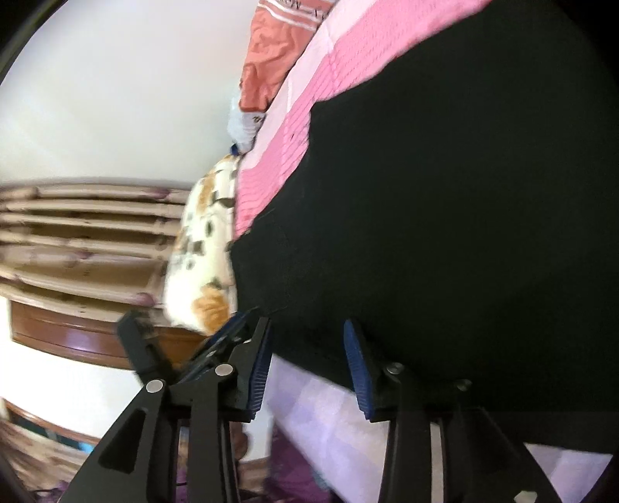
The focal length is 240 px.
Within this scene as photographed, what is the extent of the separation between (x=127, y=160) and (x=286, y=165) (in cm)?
98.1

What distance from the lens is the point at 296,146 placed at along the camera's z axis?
0.293 metres

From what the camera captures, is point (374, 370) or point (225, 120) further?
point (225, 120)

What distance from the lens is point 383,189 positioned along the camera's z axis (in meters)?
0.122

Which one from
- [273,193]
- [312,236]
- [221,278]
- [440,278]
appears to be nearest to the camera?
[440,278]

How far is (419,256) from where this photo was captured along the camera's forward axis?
105 mm

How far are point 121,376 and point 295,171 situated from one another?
4.336 ft

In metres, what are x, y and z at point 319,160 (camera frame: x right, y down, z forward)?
(0.008, -0.082, 0.178)

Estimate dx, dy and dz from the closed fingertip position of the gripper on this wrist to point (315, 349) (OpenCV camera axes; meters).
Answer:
(0.004, 0.035, 0.058)

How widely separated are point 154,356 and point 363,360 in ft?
0.639

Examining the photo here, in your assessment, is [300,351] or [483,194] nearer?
[483,194]

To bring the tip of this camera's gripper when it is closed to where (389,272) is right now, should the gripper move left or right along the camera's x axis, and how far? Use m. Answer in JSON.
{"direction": "right", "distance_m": 0.041}

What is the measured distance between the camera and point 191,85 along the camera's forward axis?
1.667ft

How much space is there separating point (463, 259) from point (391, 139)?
0.248 ft

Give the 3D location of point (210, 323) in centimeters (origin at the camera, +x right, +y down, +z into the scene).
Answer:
(-30.4, 18.6, 67.4)

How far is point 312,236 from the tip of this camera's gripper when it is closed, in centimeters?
8.3

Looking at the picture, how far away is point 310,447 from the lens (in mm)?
165

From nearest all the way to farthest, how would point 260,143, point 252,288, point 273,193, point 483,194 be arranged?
1. point 483,194
2. point 252,288
3. point 273,193
4. point 260,143

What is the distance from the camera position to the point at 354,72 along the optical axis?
6.85 inches

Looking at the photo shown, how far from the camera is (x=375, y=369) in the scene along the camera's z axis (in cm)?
7.9

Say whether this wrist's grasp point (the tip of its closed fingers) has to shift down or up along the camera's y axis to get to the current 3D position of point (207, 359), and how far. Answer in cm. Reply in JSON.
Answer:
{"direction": "down", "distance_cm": 4.1}

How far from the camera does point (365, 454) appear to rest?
0.373 feet

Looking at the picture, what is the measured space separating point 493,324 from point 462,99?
9.9 cm

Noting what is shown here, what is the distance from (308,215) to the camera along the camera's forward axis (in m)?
0.195

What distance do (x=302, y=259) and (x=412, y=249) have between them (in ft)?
0.364

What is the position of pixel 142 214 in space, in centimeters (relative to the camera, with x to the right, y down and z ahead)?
(-81.2, -23.8, 93.5)
